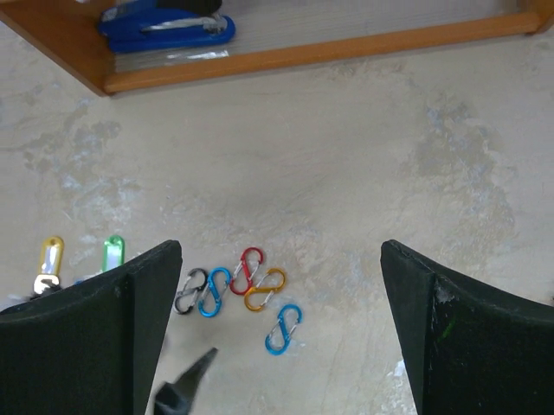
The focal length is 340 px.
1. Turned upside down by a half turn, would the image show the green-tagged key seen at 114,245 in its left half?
No
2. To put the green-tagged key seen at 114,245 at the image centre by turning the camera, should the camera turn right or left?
Left
